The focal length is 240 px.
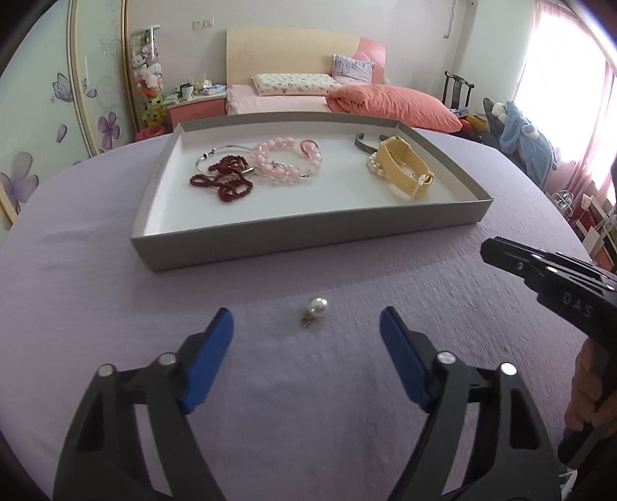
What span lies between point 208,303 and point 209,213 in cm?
8.2

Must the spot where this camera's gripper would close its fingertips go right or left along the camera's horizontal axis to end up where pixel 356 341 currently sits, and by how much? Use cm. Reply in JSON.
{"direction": "right", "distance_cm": 2.9}

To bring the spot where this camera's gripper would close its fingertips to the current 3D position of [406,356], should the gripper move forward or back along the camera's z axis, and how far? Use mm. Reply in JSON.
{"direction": "back", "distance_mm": 52}

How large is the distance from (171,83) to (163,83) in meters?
0.079

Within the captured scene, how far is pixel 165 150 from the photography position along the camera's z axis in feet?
0.645

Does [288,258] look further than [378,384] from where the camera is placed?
Yes

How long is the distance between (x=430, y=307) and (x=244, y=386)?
0.430ft

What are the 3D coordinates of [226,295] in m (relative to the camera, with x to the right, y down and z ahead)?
(-0.051, 0.028, 0.141)

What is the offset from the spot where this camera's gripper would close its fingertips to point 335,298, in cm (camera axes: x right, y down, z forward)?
(1.8, -0.5, 1.7)

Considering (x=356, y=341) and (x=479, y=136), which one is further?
(x=479, y=136)

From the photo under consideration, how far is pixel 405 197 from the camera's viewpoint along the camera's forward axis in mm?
227

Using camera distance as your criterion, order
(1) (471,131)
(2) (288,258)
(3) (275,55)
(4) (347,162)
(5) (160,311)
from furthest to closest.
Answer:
(1) (471,131) > (3) (275,55) > (4) (347,162) > (2) (288,258) > (5) (160,311)

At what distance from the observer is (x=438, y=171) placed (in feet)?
0.882

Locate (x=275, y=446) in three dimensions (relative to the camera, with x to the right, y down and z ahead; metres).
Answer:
(-0.016, 0.097, 0.087)

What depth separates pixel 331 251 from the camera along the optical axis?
172 millimetres

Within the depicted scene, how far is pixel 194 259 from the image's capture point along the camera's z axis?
0.145 meters

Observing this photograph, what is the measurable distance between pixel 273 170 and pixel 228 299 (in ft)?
0.433

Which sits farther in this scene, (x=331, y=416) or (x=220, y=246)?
(x=220, y=246)

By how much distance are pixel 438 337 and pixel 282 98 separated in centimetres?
165.8

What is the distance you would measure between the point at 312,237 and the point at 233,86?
200.9 centimetres

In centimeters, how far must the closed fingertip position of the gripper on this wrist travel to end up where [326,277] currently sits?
3.4

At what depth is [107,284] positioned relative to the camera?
0.130m

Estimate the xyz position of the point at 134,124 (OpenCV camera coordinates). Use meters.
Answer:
(-1.531, -1.116, 1.441)

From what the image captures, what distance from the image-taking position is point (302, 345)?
126 millimetres

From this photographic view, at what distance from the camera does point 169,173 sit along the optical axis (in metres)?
0.202

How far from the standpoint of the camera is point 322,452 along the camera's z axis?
0.286ft

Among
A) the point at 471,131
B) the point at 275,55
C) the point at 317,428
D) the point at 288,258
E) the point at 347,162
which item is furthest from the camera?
the point at 471,131
